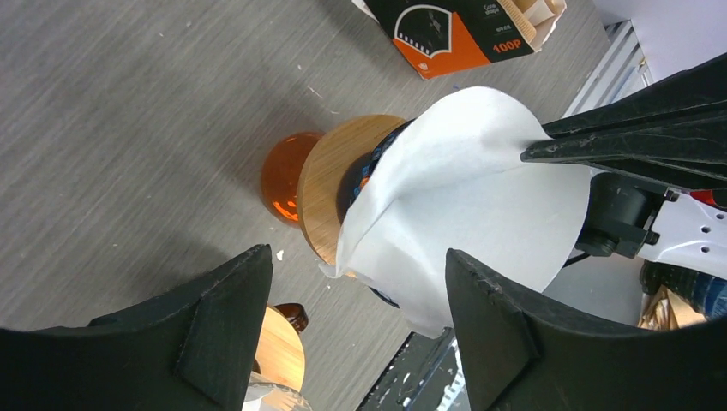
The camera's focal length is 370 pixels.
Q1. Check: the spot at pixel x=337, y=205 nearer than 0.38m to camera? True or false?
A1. True

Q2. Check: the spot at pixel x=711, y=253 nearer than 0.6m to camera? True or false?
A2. True

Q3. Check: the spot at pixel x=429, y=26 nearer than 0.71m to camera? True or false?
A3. True

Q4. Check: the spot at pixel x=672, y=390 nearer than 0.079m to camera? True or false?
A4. True

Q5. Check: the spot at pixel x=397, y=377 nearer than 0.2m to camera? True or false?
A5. False

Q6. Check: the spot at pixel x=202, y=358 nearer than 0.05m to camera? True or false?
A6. False

